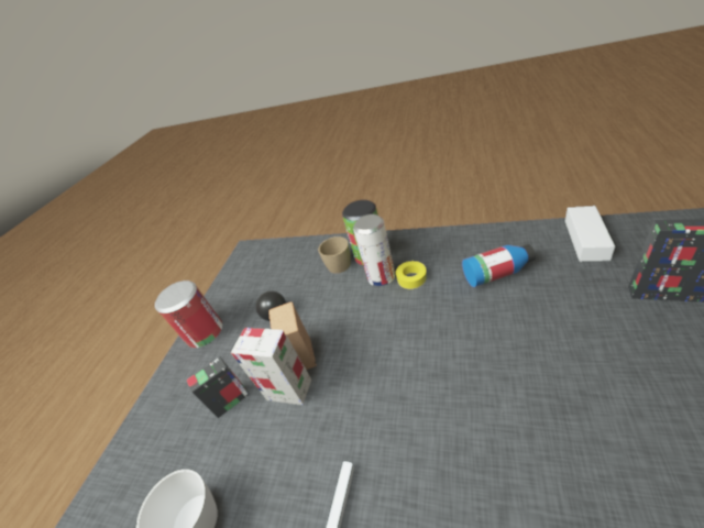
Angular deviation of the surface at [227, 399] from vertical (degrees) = 0
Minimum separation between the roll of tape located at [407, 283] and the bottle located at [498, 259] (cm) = 7
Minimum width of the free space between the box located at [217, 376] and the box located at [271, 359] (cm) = 3
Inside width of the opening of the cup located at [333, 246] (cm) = 6
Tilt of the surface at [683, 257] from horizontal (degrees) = 90
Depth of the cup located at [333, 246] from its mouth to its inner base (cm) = 5
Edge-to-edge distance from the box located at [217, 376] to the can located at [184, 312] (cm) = 13
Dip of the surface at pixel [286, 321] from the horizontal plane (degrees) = 0
